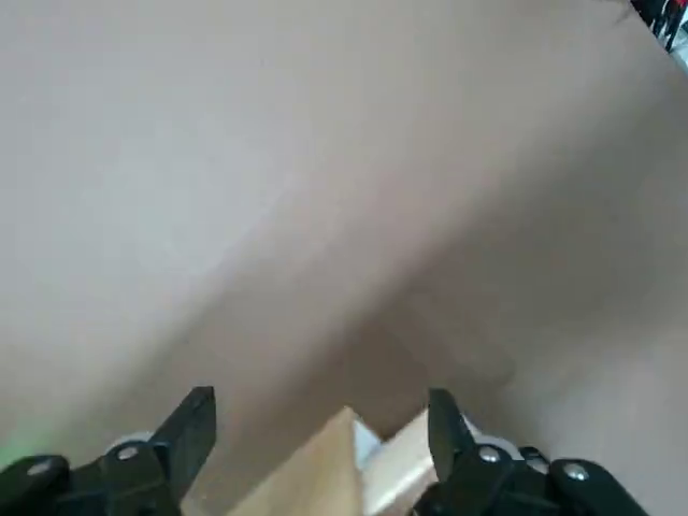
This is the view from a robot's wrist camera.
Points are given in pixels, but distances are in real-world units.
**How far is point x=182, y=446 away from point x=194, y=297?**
around 42.1 cm

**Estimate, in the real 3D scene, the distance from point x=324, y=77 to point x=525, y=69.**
around 22.8 cm

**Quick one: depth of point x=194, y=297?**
around 51.2 cm

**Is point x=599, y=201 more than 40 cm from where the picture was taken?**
yes

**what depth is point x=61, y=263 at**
around 50.4 cm

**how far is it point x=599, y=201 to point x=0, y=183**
around 71.0 cm

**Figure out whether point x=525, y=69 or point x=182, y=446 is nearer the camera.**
point x=182, y=446

